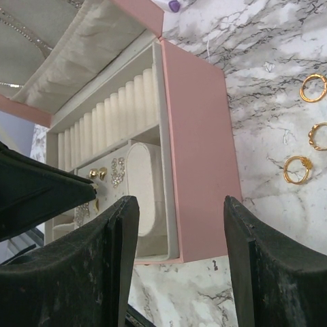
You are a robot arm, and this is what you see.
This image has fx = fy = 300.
How far is the pink box at pixel (199,149) beyond where the jaws currently end, along the gripper axis? Answer: 76 mm in the pointing direction.
Is the pink box at pixel (199,149) left or right of the robot hand? Answer: Pretty sure it's right.
